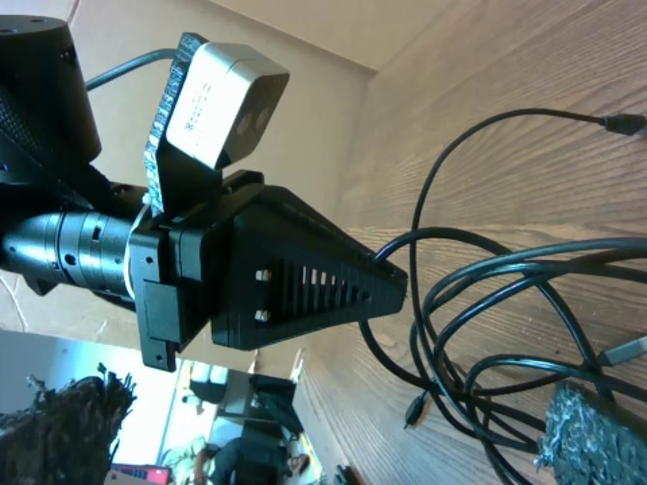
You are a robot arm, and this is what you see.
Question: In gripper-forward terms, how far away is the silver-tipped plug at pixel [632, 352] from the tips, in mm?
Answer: 156

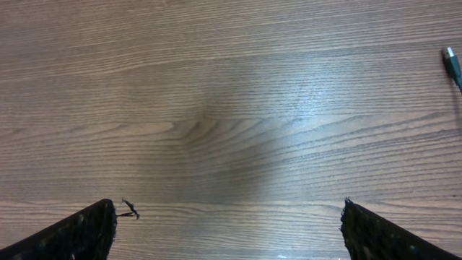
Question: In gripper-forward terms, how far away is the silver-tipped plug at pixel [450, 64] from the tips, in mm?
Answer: 240

